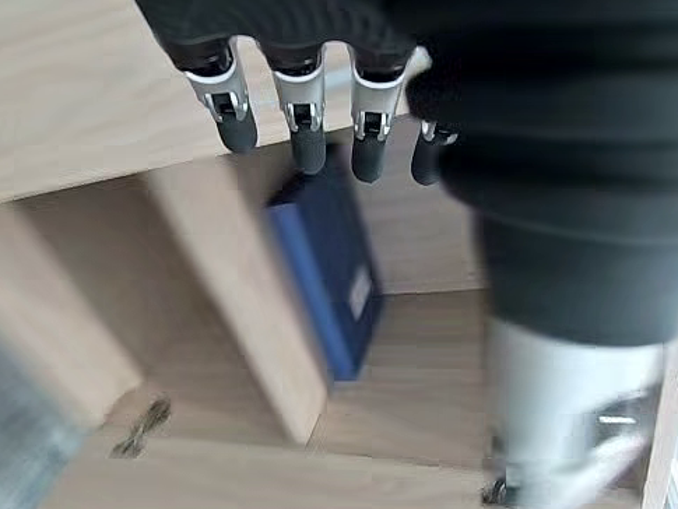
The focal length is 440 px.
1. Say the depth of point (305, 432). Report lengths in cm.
57.0 centimetres
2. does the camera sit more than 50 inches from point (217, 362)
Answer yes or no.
no
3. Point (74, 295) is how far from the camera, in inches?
27.7 inches
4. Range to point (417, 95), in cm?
7.1 centimetres
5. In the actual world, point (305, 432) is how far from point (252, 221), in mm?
287 millimetres
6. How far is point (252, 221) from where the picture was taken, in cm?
50.2 centimetres
